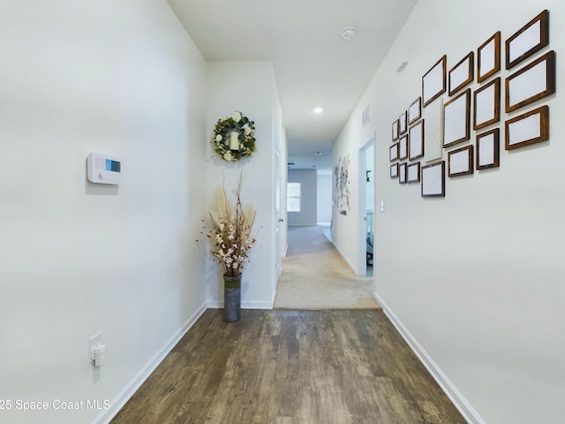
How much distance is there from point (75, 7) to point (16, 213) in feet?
3.16

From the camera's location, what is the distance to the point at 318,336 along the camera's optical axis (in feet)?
8.12

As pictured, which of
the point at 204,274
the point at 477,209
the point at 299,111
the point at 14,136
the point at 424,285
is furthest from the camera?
the point at 299,111

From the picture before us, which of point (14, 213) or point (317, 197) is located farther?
point (317, 197)

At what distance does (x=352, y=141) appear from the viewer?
486 centimetres

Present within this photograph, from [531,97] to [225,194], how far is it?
2570mm

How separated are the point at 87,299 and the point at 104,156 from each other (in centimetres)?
72

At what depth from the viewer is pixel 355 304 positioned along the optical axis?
315 cm

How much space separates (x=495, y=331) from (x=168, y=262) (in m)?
2.14

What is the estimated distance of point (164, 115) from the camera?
2187 mm

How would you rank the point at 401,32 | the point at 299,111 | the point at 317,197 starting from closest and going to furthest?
the point at 401,32, the point at 299,111, the point at 317,197

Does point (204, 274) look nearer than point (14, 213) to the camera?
No

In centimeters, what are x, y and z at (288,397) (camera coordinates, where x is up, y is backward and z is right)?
(-112, -170, 4)

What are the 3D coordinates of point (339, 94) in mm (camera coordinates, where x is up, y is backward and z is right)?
(1703, -4072, 830)

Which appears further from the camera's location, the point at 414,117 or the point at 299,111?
the point at 299,111

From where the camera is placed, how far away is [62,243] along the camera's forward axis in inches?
49.8

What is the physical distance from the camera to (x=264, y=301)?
3123mm

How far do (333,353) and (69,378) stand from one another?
165 centimetres

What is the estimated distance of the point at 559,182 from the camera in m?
0.97

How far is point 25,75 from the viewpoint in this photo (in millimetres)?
1100

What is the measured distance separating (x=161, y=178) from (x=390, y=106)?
2.27 metres

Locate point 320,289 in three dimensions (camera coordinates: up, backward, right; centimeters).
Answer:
(-102, -371, 50)

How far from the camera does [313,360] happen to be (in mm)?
2089
